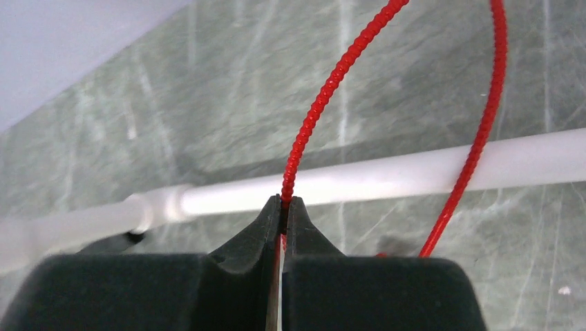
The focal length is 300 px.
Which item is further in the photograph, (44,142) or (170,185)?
(44,142)

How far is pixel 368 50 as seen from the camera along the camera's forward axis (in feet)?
0.658

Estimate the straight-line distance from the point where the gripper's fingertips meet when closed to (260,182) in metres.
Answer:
0.077

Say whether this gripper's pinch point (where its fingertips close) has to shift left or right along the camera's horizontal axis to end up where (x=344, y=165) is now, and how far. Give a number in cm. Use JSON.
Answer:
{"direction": "right", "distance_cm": 3.6}

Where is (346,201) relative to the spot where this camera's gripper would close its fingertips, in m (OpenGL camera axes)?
(0.038, -0.006, -0.049)

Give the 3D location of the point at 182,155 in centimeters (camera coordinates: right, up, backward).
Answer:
(-11.3, 0.8, -29.2)

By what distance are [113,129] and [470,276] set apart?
0.373 m

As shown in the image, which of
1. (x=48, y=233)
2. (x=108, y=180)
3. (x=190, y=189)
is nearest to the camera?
(x=48, y=233)

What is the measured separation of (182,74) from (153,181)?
11.8 cm

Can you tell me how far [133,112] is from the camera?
0.323 meters

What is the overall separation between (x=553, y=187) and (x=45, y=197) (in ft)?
1.902

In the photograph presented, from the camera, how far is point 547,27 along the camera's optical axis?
156 millimetres

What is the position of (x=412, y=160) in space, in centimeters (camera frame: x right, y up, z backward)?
(6.6, 0.2, -17.3)

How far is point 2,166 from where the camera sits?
0.496 meters

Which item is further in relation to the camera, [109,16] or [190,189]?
[109,16]

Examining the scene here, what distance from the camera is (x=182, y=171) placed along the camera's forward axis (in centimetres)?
29.5

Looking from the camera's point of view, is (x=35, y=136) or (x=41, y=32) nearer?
(x=41, y=32)

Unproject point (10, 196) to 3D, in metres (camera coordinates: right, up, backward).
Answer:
(-0.477, -0.054, -0.493)

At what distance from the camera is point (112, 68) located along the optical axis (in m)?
0.333

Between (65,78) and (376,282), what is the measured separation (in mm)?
458

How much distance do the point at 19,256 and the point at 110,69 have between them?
22.9 cm

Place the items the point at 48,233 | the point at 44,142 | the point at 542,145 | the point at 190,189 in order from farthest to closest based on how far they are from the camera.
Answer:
1. the point at 44,142
2. the point at 190,189
3. the point at 48,233
4. the point at 542,145

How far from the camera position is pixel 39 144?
43.1cm

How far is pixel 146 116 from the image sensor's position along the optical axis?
1.027ft

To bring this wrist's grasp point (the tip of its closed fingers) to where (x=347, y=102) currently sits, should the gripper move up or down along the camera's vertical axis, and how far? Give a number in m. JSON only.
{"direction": "up", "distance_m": 0.062}

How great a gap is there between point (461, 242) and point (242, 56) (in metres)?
0.213

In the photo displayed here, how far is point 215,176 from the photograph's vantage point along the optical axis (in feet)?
0.902
